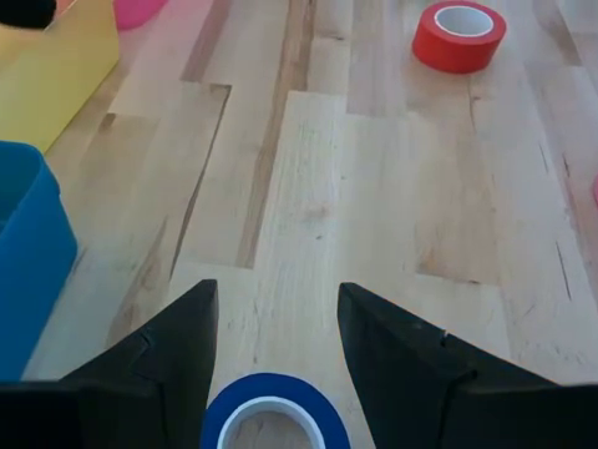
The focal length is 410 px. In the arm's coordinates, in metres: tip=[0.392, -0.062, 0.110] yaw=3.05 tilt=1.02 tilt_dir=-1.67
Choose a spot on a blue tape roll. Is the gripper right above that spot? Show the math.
Blue tape roll: pixel (273, 418)
Going straight down, the gripper lands at: (265, 384)
Error right in the picture ≈ 0.005 m
Error up in the picture ≈ -0.008 m
Picture right, in the arm's axes = (cos(yaw), sin(yaw)) = (cos(3.05), sin(3.05)) = (-0.996, 0.091)
Picture up, in the arm's axes = (-sin(yaw), cos(yaw)) = (-0.091, -0.996)
Move = error right · picture right + error up · picture up = 0.005 · (-0.996, 0.091) + (-0.008) · (-0.091, -0.996) = (-0.004, 0.008) m
Target = tip + move = (0.392, -0.062) + (-0.004, 0.008) = (0.388, -0.054) m
Distance to move = √((-0.004)² + 0.008²) = 0.009 m
Lined up (within 0.02 m)? 0.009 < 0.02, so yes
